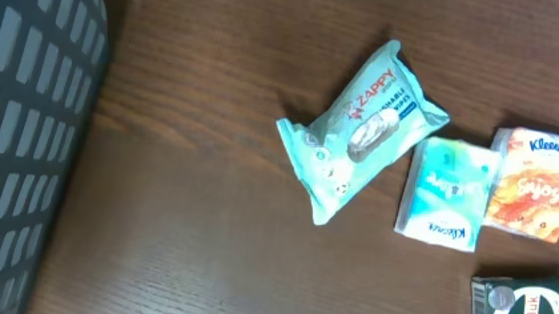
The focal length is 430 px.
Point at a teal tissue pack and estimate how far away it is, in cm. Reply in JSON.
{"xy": [455, 165], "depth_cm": 30.2}
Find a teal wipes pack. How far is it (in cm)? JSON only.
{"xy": [381, 117], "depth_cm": 29.6}
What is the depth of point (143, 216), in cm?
35.0
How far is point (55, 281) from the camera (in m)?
0.357
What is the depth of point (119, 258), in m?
0.352
